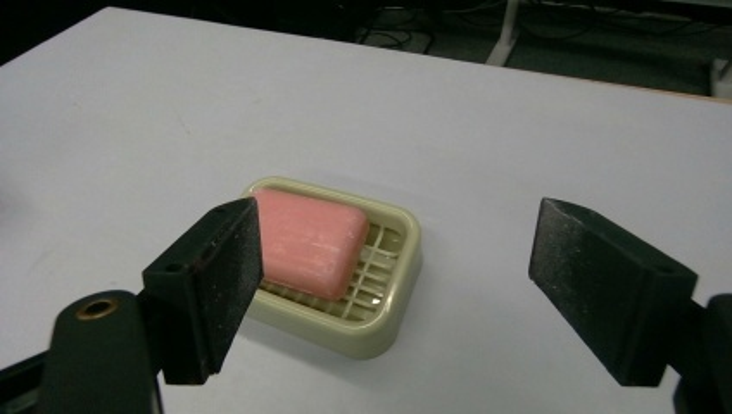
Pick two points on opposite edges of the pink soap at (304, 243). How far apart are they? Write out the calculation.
True size: about 5.3 cm
Edges: (295, 288), (313, 199)
Size in pixels = sqrt((313 - 295)^2 + (288 - 199)^2) = 91 px
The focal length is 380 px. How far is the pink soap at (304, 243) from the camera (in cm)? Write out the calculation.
Depth = focal length * true size / size in pixels = 380 * 5.3 / 91 = 22.1 cm
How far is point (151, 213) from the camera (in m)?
0.291
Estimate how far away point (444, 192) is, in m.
0.273
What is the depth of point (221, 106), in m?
0.366
